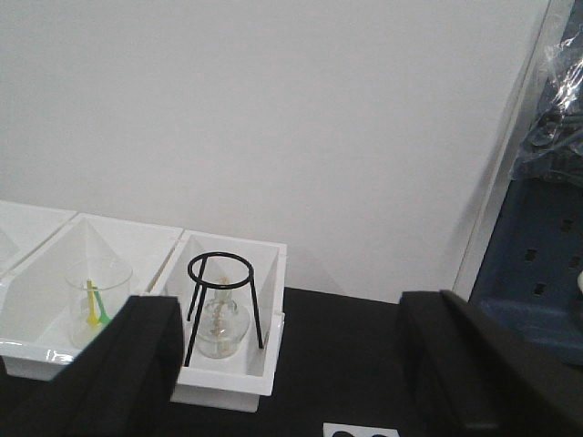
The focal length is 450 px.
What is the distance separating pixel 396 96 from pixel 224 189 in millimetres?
296

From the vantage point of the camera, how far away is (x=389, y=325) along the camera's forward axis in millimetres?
719

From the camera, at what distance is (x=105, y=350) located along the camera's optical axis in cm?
8.5

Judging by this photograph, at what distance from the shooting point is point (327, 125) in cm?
66.9

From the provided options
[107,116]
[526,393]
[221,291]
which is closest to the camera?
[526,393]

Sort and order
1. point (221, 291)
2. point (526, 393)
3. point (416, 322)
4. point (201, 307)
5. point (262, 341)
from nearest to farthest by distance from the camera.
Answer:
point (526, 393), point (416, 322), point (201, 307), point (221, 291), point (262, 341)

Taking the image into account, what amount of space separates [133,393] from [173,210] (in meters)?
0.68

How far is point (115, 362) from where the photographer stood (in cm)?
8.2

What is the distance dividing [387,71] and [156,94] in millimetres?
334

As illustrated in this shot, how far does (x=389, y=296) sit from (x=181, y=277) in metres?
0.36

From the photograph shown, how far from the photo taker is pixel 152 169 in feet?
2.31

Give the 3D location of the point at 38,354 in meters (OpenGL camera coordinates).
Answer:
(-0.264, -0.156, -0.477)

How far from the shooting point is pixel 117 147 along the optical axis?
69.3 cm

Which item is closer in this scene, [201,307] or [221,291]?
[201,307]

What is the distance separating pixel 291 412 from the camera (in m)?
0.53

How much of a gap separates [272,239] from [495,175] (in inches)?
14.06

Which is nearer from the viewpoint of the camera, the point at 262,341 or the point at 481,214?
the point at 262,341

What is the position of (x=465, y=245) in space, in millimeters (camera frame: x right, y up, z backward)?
(283, -63, -733)

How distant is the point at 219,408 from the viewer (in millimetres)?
523

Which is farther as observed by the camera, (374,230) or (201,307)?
(374,230)

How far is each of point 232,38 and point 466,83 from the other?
1.096ft

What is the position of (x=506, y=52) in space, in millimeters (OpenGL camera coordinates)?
(296, 212, -623)

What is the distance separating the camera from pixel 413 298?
0.357 feet
